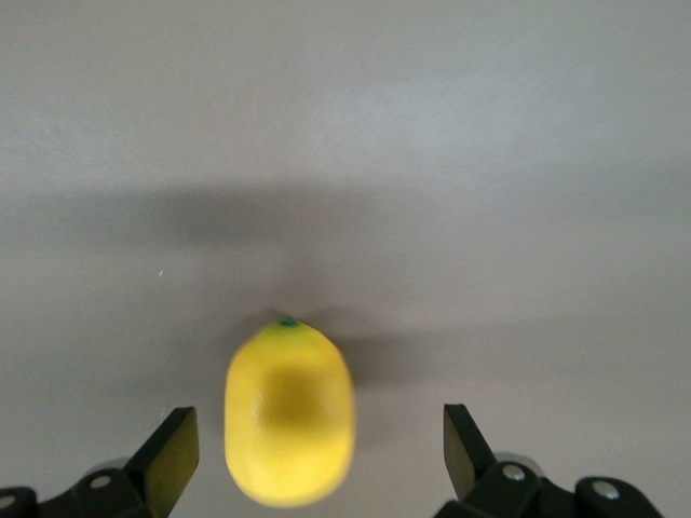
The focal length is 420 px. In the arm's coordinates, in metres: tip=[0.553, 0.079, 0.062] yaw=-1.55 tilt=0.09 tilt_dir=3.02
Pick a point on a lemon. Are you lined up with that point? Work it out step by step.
Lemon: at (288, 385)
Where the gripper would land: (324, 381)
Offset right in the picture ≈ -0.015 m
Offset up in the picture ≈ 0.001 m
Picture right, in the arm's axes = (cos(yaw), sin(yaw)) = (cos(-1.55), sin(-1.55)) = (0.021, -1.000)
Picture up, in the arm's axes = (-sin(yaw), cos(yaw)) = (1.000, 0.021)
Move = offset right × picture right + offset up × picture up = -0.015 × (0.021, -1.000) + 0.001 × (1.000, 0.021) = (0.001, 0.015) m
New position = tip + move = (0.553, 0.079) + (0.001, 0.015) = (0.554, 0.094) m
Length of the move = √(0.001² + 0.015²) = 0.015 m
Lined up (within 0.02 m)? 0.015 < 0.02, so yes
